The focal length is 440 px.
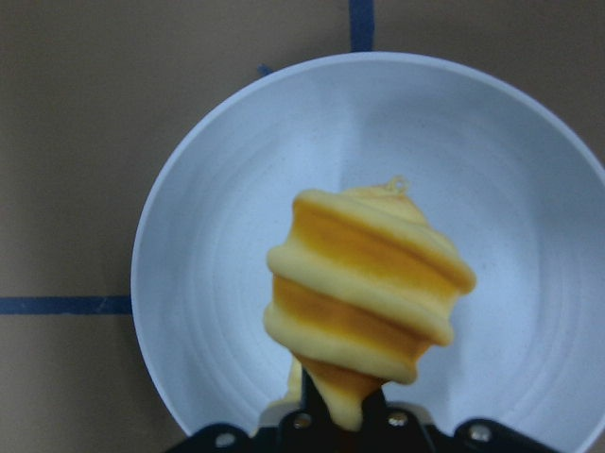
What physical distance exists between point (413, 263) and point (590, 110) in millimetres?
119

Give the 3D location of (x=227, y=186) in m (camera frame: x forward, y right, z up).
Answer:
(0.198, -0.035, 0.018)

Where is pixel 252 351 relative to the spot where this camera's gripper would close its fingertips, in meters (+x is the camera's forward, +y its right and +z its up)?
(0.053, -0.037, -0.003)

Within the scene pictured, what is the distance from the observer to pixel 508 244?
0.187 m

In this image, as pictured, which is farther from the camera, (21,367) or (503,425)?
(21,367)

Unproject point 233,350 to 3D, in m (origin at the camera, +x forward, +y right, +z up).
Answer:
(0.212, -0.034, -0.060)

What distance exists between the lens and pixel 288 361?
0.695 feet

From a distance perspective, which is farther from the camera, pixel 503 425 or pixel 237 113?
pixel 237 113

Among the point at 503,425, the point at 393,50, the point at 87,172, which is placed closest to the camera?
the point at 503,425

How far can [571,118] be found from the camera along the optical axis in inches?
6.83

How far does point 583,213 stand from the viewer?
0.588 ft

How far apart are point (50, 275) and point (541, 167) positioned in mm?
239

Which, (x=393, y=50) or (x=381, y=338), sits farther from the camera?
(x=393, y=50)

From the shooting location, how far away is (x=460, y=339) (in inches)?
7.78

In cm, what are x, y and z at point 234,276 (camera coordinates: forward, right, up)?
(20.7, -3.3, -2.4)

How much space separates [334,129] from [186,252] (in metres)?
0.086

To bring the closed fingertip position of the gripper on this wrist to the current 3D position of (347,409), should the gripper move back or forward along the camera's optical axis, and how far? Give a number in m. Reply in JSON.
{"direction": "back", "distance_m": 0.046}

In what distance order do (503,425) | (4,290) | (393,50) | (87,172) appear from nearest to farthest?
(503,425)
(393,50)
(87,172)
(4,290)

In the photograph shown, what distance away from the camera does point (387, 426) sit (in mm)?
111

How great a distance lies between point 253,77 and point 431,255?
12.1cm

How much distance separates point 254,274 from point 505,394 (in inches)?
5.00

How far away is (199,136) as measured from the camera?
0.190m

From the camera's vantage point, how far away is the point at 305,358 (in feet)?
0.373

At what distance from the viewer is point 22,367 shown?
24.3cm

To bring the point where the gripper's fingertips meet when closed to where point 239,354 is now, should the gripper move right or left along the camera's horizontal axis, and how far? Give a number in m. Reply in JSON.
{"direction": "left", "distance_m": 0.043}

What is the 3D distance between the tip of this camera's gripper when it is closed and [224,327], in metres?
0.071

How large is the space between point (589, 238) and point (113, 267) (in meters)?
0.217
